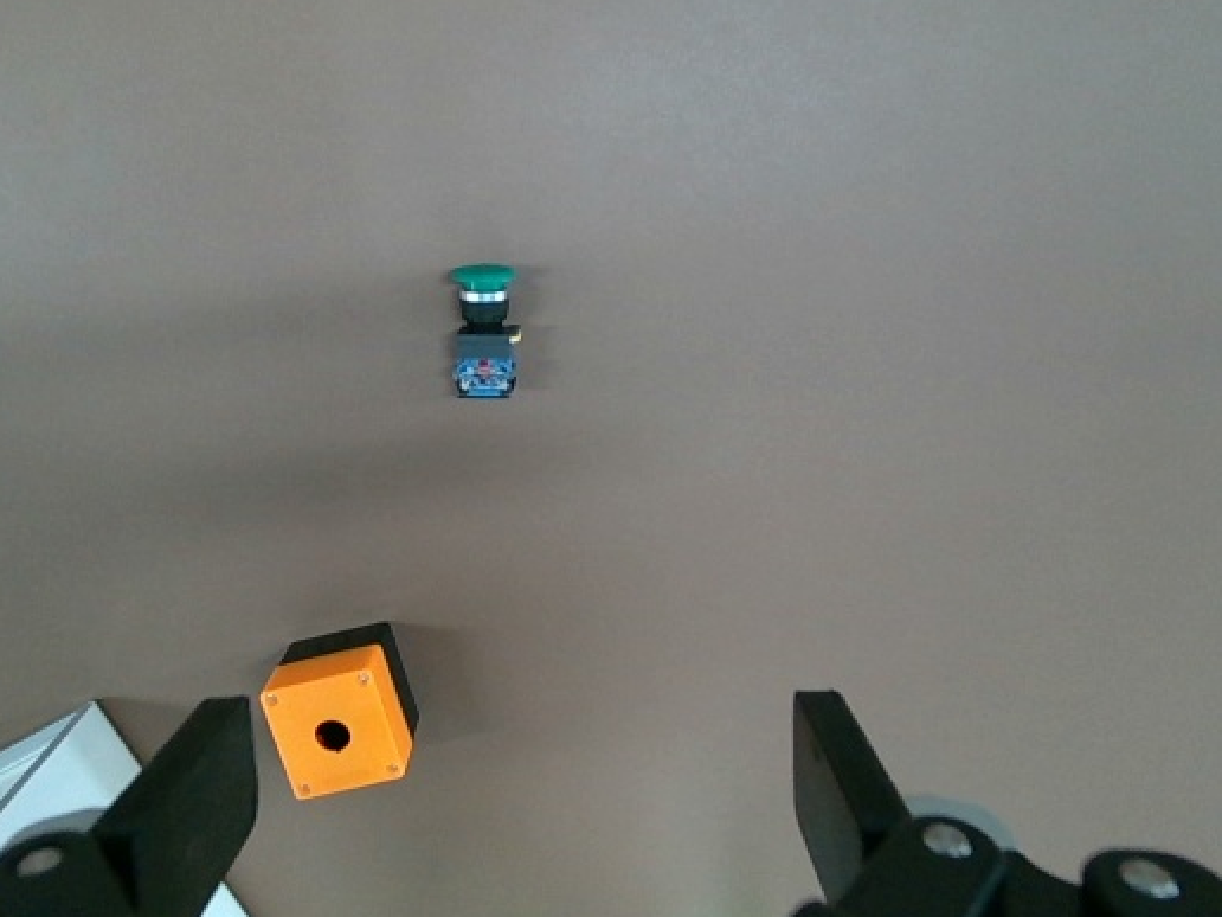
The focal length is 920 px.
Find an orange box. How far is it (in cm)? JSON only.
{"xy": [339, 714], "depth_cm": 56.5}
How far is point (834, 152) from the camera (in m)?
0.555
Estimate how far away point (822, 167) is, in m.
0.557
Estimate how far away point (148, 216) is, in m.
0.556
